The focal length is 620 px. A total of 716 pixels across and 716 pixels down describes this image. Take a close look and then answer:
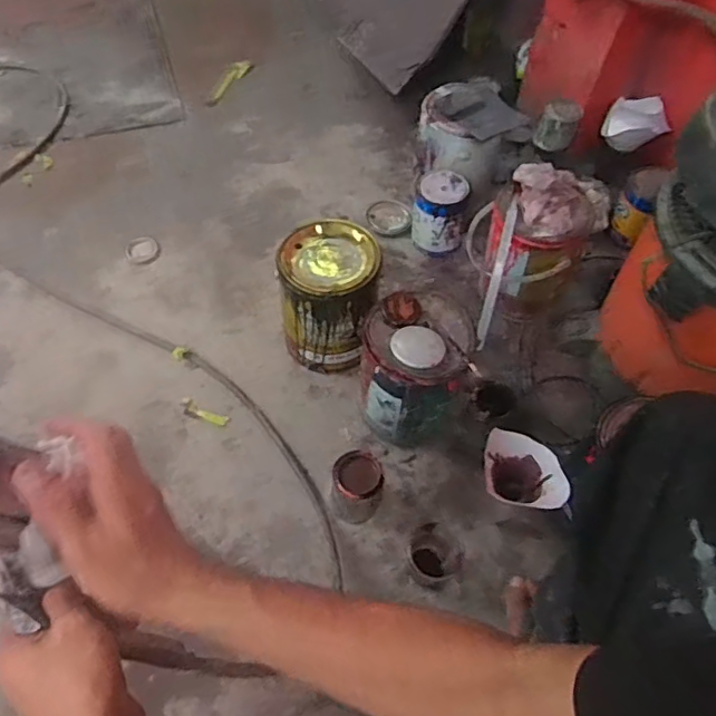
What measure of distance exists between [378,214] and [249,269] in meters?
0.29

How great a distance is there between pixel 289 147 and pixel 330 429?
2.295ft

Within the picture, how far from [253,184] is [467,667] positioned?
1.10m

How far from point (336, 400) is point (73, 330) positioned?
487 millimetres

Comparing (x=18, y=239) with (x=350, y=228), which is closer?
(x=350, y=228)

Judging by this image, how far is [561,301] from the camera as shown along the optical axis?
1133mm

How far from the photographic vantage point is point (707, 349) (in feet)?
2.81

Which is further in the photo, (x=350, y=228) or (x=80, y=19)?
(x=80, y=19)

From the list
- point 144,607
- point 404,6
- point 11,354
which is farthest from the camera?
point 404,6

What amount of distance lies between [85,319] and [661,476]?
0.96m

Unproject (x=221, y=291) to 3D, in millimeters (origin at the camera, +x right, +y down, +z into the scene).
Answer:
(-265, -129, 1210)

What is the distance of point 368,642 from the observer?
1.357 feet

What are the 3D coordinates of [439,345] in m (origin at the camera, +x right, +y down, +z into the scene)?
(0.114, -0.018, 0.871)

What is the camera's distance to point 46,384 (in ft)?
3.43

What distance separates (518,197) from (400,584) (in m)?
0.65

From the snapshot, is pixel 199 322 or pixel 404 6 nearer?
pixel 199 322

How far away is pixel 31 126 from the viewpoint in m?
1.43

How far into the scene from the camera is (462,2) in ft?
4.32

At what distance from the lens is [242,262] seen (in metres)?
1.24

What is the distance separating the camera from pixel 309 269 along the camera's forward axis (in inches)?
37.20

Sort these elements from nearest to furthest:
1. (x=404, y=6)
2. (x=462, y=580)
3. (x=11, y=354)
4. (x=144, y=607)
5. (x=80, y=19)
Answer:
(x=144, y=607) < (x=462, y=580) < (x=11, y=354) < (x=404, y=6) < (x=80, y=19)

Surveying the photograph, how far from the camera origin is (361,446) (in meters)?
1.02

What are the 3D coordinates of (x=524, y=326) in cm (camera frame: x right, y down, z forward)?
(30.5, -5.8, 114.2)
